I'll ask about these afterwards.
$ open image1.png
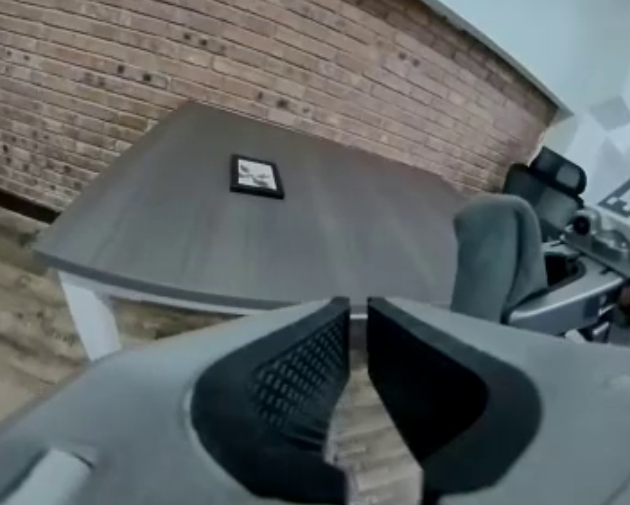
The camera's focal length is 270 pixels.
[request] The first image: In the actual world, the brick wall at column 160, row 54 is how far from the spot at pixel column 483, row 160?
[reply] They're about 1.628 m apart.
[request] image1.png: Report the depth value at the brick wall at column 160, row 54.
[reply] 0.757 m from the camera.
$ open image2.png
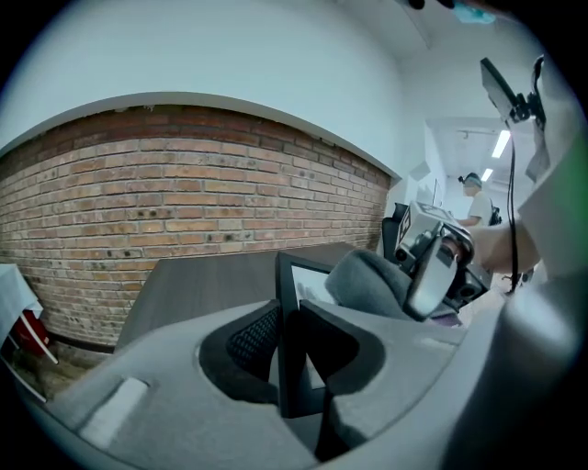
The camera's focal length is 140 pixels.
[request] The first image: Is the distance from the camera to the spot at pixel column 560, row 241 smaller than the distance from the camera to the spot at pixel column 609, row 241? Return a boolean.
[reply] False
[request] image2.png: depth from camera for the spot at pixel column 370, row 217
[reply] Maybe 1.240 m.
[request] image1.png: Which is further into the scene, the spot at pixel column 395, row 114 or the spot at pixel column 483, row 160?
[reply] The more distant is the spot at pixel column 483, row 160.
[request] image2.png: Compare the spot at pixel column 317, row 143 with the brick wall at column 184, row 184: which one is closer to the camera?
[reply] the brick wall at column 184, row 184
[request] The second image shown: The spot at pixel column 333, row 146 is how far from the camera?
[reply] Close to 0.816 m.
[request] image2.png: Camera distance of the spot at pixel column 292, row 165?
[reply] The spot at pixel column 292, row 165 sits about 0.721 m away.
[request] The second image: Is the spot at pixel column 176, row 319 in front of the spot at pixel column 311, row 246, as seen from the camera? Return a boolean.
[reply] True
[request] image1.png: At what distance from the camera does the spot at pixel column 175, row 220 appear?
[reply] Roughly 0.435 m.
